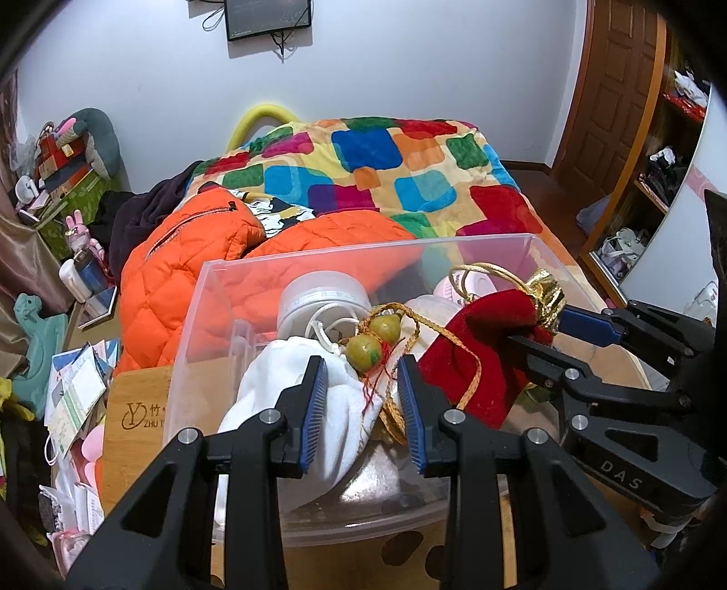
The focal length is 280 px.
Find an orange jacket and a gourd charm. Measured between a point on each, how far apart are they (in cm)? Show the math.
Orange jacket: at (191, 254), depth ≈ 25.5 cm
Gourd charm: at (373, 345), depth ≈ 13.1 cm
Gap across the image ≈ 20.0 cm
Depth gap = 25.5 - 13.1 = 12.4 cm
Distance = sqrt(gap across the image^2 + depth gap^2) = sqrt(20.0^2 + 12.4^2) = 23.5 cm
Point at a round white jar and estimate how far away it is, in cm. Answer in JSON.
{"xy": [322, 295], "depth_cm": 15.7}
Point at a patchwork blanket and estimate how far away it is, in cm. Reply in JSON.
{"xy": [386, 158], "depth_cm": 61.5}
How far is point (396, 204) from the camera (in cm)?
58.2
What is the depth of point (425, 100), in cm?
134.0
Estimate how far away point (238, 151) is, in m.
0.73
